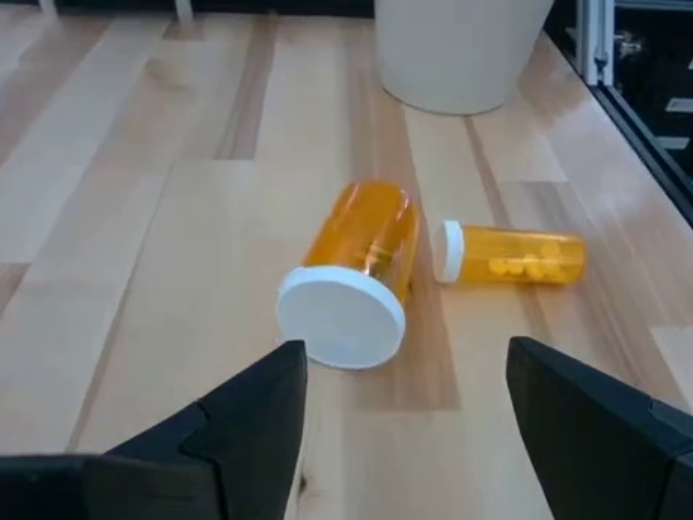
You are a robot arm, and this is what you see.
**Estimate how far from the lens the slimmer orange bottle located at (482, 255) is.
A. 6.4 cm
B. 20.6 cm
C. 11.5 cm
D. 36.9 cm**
B

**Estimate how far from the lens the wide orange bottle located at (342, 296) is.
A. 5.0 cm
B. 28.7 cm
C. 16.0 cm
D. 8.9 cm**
C

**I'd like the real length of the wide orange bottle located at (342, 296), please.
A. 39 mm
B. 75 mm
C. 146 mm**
B

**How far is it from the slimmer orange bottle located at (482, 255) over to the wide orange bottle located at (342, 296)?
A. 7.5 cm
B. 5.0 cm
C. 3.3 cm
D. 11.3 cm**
A

